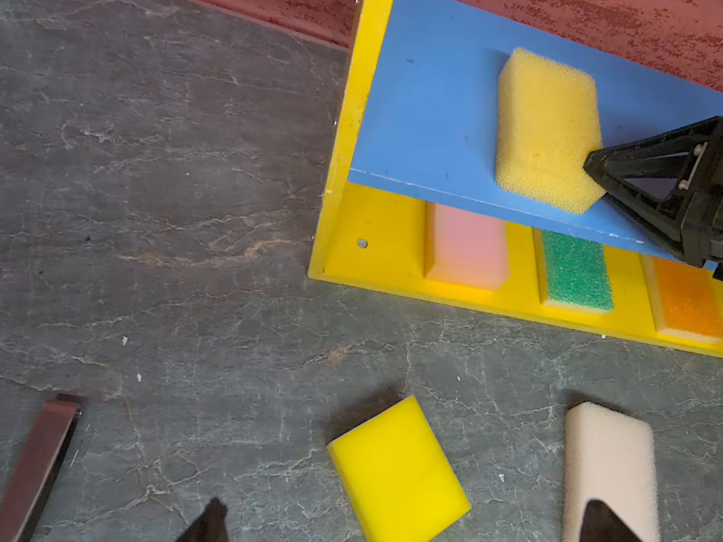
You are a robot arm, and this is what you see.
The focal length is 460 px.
Does a tool sliding straight from the green sponge @ 568,259 to the yellow base tier move toward the image's left edge?

Yes

If the lens is focused on the green sponge @ 568,259, should I tell the photographer to turn the focus nearer or farther to sharpen the small yellow sponge @ 551,133?

Nearer

Always grabbing the rightmost remaining item in view, which of the small yellow sponge @ 551,133 or the yellow base tier gets picked second?

The yellow base tier

